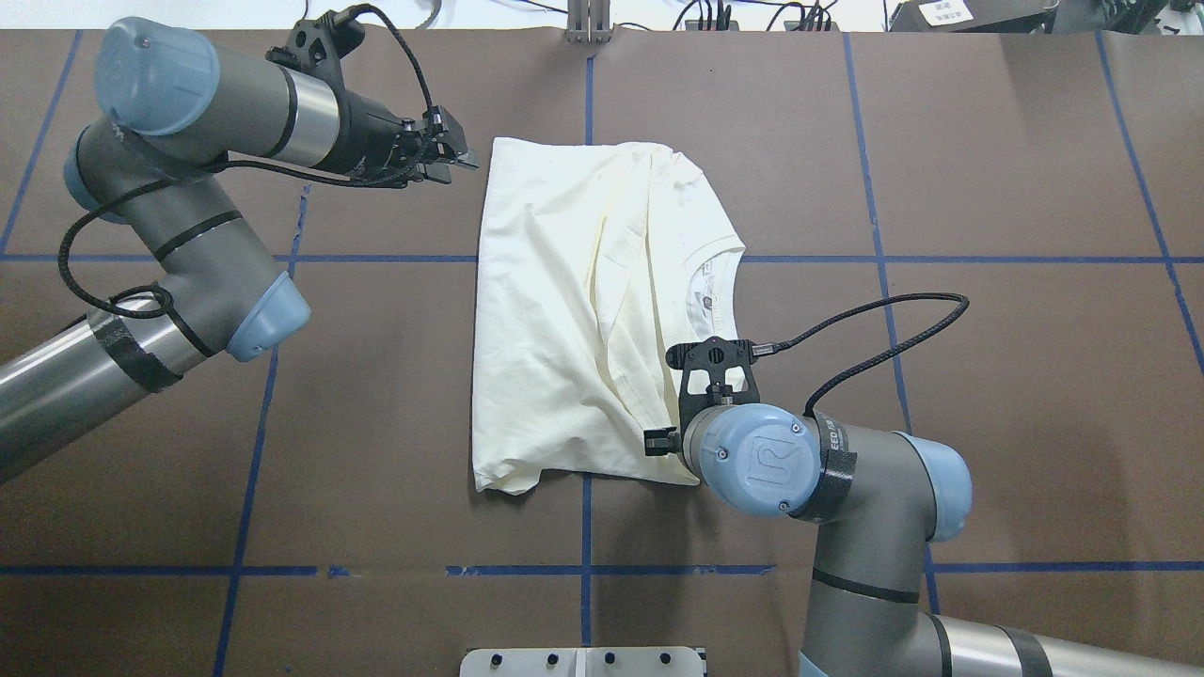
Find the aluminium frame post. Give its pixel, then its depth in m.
(589, 21), 0.992 m
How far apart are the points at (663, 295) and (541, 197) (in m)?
0.21
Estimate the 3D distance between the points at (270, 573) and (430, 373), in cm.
28.9
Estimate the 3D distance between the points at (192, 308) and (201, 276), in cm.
2.7
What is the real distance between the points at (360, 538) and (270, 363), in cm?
25.7
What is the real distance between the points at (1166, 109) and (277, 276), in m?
1.25
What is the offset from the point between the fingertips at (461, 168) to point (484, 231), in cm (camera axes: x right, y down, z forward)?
-0.5, 4.3, 16.8
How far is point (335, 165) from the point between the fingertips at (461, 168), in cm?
17.4
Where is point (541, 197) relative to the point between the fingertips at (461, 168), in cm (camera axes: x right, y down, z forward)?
7.2, -0.3, 16.7
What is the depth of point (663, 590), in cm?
74.7
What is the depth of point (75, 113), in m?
0.98
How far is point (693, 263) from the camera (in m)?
0.89
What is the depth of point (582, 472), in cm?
79.3
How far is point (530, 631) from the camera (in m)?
0.73
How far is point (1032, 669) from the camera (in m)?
0.45
